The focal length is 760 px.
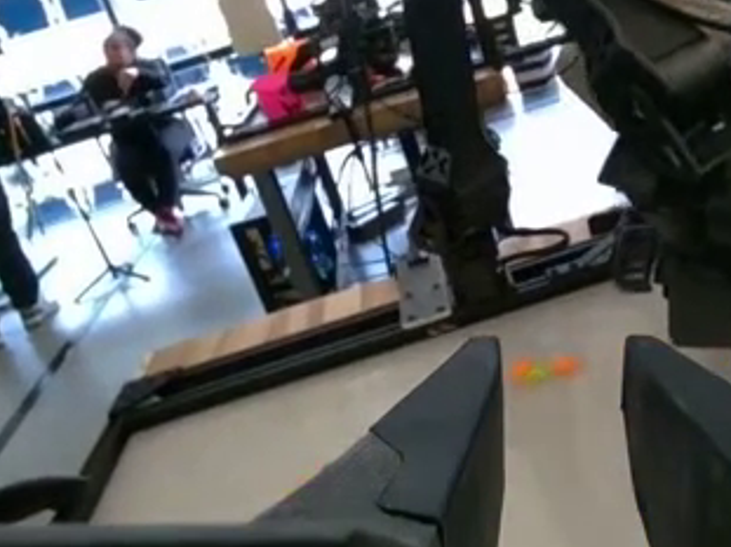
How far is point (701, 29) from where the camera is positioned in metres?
0.460

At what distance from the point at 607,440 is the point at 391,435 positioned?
0.494 m

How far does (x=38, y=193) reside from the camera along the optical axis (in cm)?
401.2

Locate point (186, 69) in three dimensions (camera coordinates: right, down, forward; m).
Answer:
(-0.886, -1.040, 4.008)

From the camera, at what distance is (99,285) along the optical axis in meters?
3.901

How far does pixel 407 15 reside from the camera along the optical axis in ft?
1.986

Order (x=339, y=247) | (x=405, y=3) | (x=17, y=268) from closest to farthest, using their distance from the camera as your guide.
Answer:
(x=405, y=3)
(x=339, y=247)
(x=17, y=268)

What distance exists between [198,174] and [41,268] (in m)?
0.875

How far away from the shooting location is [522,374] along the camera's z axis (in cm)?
63.5

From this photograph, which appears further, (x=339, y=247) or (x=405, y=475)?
(x=339, y=247)

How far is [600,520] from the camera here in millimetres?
468

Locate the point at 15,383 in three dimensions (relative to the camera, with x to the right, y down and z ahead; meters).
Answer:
(-1.287, 0.410, 3.104)

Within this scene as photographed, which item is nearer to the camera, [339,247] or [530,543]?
[530,543]

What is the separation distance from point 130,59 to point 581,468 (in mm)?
3575

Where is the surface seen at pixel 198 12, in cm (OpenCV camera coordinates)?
(-82.2, -131.5, 395.1)

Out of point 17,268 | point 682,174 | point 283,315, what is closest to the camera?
point 682,174

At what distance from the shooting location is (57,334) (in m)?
3.448

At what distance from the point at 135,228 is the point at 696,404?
426.3 cm

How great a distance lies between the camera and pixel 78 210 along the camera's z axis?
3.870 metres

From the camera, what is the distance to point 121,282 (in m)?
3.838

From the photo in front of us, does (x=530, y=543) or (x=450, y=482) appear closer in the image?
(x=450, y=482)

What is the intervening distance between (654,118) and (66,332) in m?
3.330

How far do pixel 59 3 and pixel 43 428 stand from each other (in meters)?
2.275
